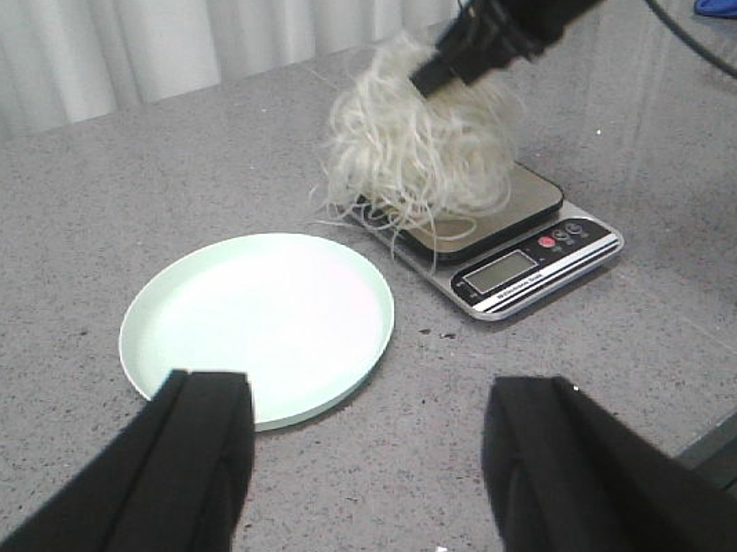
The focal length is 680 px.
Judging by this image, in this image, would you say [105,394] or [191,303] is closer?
[105,394]

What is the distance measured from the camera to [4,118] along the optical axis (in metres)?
0.736

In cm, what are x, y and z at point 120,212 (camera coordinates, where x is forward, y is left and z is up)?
(60.4, 21.9, 5.7)

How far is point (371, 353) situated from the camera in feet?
1.439

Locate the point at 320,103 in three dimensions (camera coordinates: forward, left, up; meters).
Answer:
(0.757, 0.054, 0.194)

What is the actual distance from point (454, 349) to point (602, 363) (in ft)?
0.314

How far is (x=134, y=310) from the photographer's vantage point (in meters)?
0.467

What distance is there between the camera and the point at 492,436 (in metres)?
0.109

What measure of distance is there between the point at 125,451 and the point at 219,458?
0.039ft

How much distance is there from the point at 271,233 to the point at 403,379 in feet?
0.639

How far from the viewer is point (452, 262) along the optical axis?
0.487m

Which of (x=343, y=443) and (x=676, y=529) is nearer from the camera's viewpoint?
(x=676, y=529)

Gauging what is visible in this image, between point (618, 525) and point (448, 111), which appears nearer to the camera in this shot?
point (618, 525)

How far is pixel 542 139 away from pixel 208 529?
0.642m

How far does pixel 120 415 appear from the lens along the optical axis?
0.427 metres

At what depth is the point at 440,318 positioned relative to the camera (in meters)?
0.479

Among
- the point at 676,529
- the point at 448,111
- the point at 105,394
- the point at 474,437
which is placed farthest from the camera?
the point at 448,111

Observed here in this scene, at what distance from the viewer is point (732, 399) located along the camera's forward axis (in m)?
0.416

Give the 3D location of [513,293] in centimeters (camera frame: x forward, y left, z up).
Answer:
(46.6, -10.0, -1.2)

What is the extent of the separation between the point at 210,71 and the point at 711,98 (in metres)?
0.560

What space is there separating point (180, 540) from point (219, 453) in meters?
0.016

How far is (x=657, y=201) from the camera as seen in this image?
0.583 metres

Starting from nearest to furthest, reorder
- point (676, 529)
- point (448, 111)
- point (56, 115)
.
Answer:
point (676, 529) < point (448, 111) < point (56, 115)
